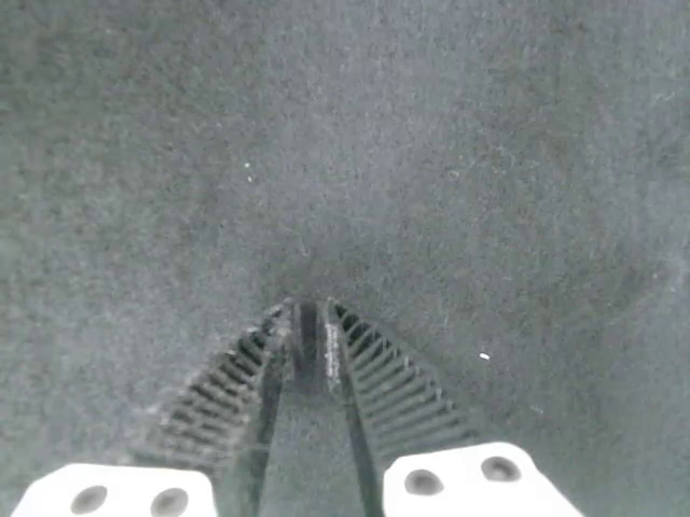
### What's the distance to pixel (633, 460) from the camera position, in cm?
approximately 15 centimetres

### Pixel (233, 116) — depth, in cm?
approximately 12 centimetres

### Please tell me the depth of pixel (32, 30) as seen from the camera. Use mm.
approximately 111 millimetres

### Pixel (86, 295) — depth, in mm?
approximately 118 millimetres

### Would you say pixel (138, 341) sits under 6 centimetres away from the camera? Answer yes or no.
no

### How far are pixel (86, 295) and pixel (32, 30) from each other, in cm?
approximately 6 centimetres

